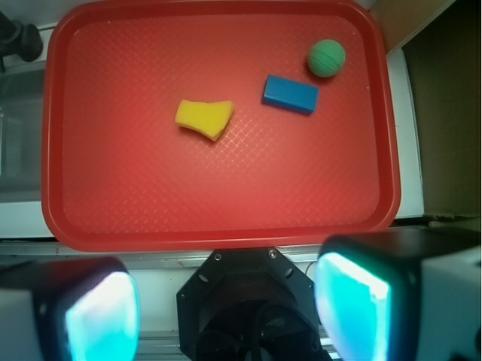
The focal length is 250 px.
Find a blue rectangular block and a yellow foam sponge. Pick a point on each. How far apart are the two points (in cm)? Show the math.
Blue rectangular block: at (290, 94), depth ~ 28.1 cm
Yellow foam sponge: at (204, 117), depth ~ 27.0 cm
Difference in the image plane ~ 10.1 cm
Depth difference = 28.1 - 27.0 = 1.1 cm
Total distance = sqrt(difference in the image plane**2 + depth difference**2) = sqrt(10.1**2 + 1.1**2) = 10.2 cm
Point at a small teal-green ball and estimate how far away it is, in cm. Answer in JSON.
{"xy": [326, 56], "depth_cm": 26.8}
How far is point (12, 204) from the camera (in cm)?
28.0
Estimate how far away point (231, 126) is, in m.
0.29
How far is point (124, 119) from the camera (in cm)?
28.7
